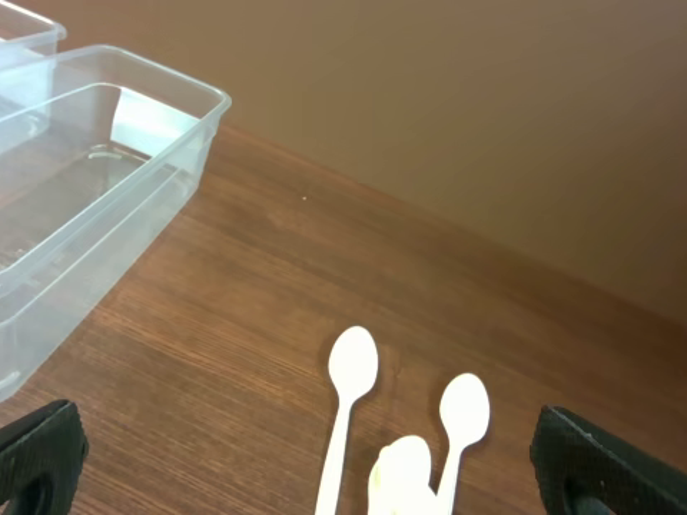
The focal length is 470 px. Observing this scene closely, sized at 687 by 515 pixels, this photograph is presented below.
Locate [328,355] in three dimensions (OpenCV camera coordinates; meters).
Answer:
(-0.012, 0.074, 0.352)

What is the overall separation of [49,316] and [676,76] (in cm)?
62.4

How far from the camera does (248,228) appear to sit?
44.0 centimetres

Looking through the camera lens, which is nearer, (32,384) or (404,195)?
(32,384)

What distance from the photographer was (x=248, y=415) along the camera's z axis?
0.282 meters

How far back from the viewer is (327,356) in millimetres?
350

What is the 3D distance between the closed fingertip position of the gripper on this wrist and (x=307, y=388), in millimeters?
231

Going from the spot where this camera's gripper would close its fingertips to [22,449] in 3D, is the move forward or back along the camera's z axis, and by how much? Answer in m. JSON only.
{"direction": "back", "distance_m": 0.024}

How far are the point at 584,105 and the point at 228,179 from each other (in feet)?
1.345

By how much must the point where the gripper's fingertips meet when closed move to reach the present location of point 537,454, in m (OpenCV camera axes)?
(0.047, 0.005, 0.003)

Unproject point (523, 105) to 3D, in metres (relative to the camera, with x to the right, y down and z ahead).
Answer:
(0.207, -0.177, 0.553)

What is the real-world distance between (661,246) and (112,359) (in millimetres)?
652

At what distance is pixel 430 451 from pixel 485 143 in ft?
1.297

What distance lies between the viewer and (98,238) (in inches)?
9.82

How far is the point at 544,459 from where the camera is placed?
9.5 cm

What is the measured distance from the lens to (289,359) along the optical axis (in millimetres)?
332

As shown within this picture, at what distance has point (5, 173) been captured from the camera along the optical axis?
36.0cm

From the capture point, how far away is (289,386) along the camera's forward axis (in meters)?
0.314

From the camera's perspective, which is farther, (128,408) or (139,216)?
(139,216)

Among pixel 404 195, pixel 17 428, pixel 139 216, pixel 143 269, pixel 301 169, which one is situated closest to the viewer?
pixel 17 428

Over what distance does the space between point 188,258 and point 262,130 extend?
0.296 metres

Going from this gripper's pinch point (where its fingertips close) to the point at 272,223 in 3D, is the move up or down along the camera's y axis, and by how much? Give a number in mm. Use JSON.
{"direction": "up", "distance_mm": 68}

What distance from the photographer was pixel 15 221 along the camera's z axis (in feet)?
1.075

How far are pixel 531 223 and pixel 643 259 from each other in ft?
0.498

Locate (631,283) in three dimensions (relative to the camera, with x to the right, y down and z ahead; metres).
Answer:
(0.388, 0.036, 0.655)

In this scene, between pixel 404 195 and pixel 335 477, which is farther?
pixel 404 195

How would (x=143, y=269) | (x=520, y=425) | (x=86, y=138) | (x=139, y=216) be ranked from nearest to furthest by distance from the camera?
(x=139, y=216) < (x=143, y=269) < (x=520, y=425) < (x=86, y=138)
